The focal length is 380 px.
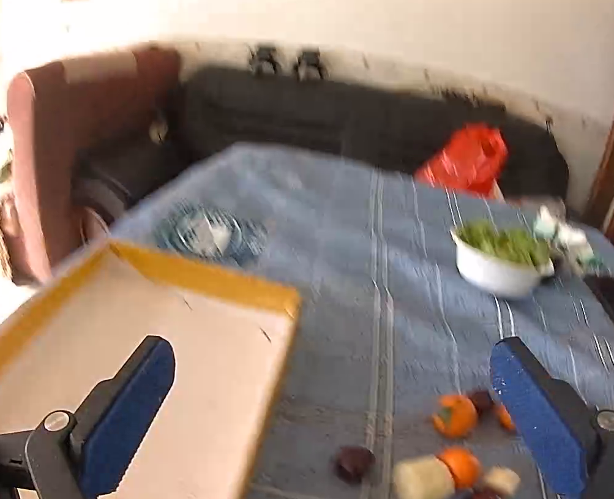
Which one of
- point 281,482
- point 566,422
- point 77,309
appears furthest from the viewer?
point 77,309

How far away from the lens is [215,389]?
0.917ft

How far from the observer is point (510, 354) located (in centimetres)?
9.1

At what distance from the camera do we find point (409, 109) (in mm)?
1517

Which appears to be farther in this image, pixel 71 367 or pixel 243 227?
pixel 243 227

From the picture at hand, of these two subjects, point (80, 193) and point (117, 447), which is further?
point (80, 193)

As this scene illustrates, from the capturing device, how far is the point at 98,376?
255 mm

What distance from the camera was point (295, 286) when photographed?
0.424 metres

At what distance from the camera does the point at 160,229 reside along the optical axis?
1.508 ft

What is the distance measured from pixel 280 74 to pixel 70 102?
3.141 feet

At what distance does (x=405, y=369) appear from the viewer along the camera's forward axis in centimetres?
34.0

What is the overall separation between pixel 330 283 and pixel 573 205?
1890 mm

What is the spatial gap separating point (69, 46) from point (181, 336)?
97.83 inches

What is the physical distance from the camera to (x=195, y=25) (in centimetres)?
165.6

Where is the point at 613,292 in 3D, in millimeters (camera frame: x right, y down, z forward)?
(548, 87, 511)

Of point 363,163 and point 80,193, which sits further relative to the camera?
point 363,163

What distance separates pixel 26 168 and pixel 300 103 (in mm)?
1152

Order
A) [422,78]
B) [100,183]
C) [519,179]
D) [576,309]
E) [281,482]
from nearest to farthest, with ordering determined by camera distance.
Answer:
1. [281,482]
2. [576,309]
3. [100,183]
4. [519,179]
5. [422,78]

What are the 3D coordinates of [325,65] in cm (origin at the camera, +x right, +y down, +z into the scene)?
(7.8, -87.3, 164.6)

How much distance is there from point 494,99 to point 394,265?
1511mm

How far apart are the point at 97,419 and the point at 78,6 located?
104.71 inches

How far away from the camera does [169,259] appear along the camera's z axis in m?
0.371

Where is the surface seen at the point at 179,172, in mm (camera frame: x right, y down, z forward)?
(-541, -315, 1500)
